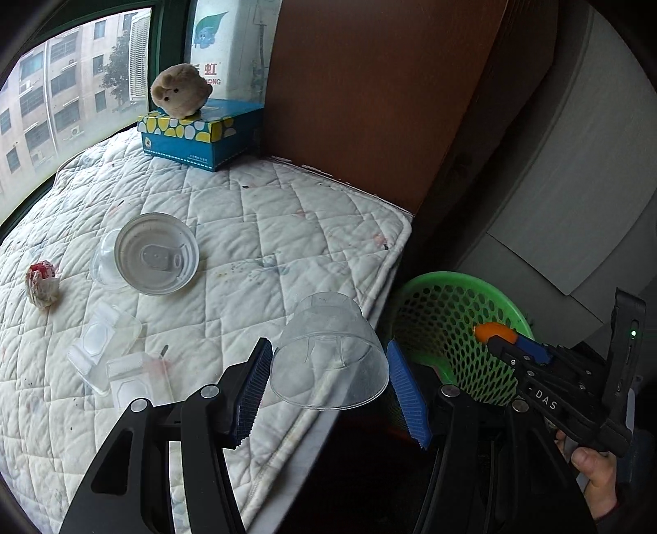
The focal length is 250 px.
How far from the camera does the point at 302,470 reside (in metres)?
0.158

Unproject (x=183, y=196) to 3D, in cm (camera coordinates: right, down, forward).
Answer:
(-21.0, -12.1, 31.0)

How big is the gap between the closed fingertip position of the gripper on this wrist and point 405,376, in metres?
0.050

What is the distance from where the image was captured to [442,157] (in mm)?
296

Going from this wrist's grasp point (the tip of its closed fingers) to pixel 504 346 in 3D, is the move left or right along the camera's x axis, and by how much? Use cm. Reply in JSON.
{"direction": "right", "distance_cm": 16.3}

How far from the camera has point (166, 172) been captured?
13.35 inches

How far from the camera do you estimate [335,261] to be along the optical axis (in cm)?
28.4

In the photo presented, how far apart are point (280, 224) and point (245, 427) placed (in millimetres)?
263

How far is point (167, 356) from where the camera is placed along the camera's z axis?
0.606 ft

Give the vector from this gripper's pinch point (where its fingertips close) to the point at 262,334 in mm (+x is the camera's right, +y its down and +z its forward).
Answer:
(-58, 14, 86)

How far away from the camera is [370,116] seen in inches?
11.76

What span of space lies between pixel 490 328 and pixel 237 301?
253 millimetres

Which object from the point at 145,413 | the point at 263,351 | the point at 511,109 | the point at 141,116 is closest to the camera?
the point at 145,413

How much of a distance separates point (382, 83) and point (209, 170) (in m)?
0.294

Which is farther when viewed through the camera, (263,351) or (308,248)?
(308,248)

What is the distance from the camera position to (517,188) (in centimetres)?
43.5

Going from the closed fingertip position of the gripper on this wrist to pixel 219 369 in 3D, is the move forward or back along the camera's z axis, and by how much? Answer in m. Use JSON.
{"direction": "forward", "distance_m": 0.060}

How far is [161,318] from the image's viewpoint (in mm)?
204

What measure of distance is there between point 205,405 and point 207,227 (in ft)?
0.866

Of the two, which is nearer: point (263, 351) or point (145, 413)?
point (145, 413)

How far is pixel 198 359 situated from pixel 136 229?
0.150m

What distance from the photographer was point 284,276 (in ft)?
0.849

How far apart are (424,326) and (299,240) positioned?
32.2 cm

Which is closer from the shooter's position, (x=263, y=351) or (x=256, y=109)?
(x=263, y=351)

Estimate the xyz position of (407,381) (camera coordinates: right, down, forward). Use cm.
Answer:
(3.0, 3.9, 8.7)

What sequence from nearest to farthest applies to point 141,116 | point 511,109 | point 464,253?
point 141,116
point 511,109
point 464,253

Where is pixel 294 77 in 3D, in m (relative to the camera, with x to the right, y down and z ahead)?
(-0.050, -0.305, 0.290)
